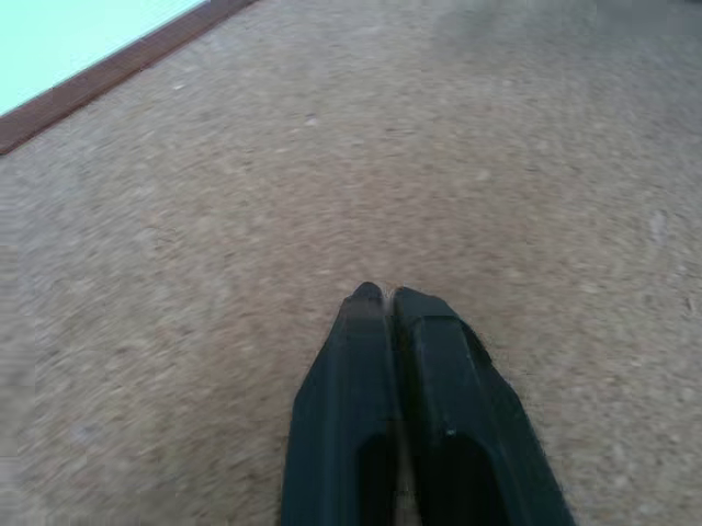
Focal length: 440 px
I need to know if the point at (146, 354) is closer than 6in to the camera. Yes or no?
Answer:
Yes
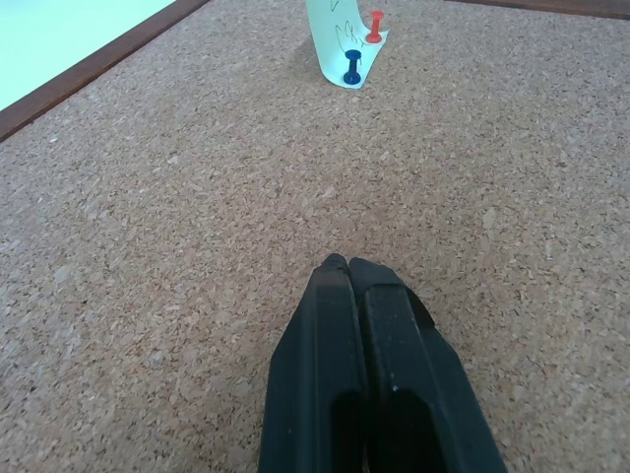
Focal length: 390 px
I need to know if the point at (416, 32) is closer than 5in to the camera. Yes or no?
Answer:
No
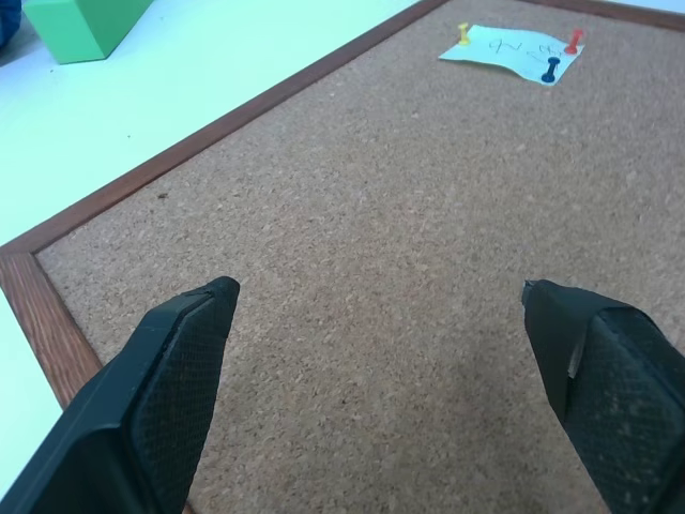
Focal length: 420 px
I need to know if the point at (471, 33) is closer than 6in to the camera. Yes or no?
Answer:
No
